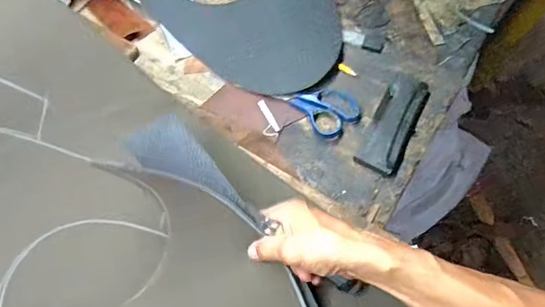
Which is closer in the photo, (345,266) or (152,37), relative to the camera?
(345,266)

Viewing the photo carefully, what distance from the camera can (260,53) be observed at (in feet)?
2.096

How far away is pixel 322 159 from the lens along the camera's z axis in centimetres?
56.6

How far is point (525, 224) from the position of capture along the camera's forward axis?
1.365m

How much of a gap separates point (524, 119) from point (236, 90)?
4.325 feet

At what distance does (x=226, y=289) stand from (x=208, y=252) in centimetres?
5.0

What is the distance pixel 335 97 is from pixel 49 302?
436 mm

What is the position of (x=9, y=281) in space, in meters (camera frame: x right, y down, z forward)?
(-0.301, 0.146, 0.487)

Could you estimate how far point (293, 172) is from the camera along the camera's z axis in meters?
0.555

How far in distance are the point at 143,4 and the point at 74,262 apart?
40.3 centimetres

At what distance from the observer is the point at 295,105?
0.596 m

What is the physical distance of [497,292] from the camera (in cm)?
34.6

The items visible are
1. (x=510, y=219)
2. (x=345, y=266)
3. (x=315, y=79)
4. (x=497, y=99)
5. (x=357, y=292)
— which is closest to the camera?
(x=345, y=266)

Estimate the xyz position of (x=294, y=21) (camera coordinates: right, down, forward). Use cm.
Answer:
(3.3, -20.2, 65.1)

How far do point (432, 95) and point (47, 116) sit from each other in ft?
1.653

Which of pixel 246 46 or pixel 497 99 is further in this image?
pixel 497 99

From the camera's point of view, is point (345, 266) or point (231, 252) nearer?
point (345, 266)

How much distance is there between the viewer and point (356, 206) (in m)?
0.538

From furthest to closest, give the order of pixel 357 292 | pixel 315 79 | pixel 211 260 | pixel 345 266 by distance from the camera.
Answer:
pixel 315 79 → pixel 211 260 → pixel 357 292 → pixel 345 266

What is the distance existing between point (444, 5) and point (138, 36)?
0.485 meters

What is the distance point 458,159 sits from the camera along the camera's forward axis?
1294mm

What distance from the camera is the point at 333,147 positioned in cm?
57.3

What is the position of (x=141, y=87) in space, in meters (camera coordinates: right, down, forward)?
(-0.167, -0.084, 0.540)
